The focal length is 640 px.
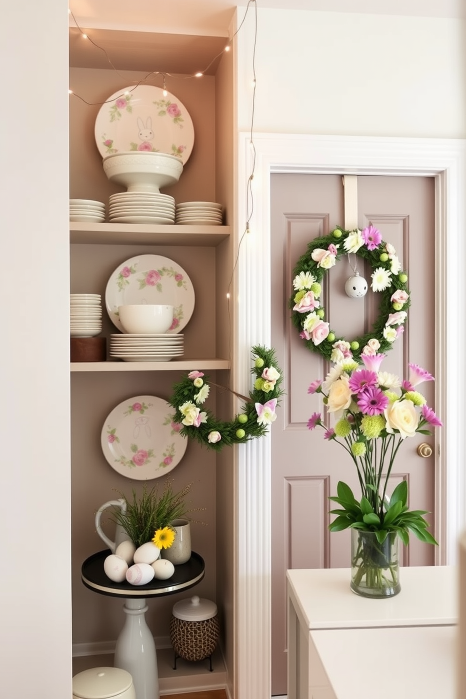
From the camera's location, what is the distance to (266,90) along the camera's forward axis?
2369 mm

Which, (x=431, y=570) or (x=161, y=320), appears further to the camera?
(x=161, y=320)

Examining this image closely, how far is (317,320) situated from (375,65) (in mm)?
1010

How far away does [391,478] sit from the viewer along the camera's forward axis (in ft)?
8.56

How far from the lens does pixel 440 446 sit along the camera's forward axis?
258cm

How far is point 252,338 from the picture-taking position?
7.84 ft

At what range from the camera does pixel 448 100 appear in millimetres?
2516

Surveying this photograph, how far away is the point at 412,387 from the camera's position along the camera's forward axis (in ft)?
5.21

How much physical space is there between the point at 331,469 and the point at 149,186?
1350 millimetres

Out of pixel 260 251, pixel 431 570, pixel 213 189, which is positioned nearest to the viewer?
pixel 431 570

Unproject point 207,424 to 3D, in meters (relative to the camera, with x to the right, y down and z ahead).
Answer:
(-0.09, 0.27, 2.31)

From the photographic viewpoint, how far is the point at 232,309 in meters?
2.45

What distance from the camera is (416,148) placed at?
8.12ft

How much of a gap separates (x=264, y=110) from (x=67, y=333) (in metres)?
1.13

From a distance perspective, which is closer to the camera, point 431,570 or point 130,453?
point 431,570

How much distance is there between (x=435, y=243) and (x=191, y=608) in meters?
1.80

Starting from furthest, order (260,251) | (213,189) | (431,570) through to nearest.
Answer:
(213,189)
(260,251)
(431,570)

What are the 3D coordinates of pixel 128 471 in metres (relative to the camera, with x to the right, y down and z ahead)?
(-0.45, 0.53, 2.75)

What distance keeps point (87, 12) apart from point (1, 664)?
2.21m

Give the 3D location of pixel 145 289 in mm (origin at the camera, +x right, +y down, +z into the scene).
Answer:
(-373, -257, 2734)

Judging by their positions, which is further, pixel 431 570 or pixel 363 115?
pixel 363 115

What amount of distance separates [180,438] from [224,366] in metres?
0.50

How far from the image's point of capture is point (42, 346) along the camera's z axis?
75.2 inches
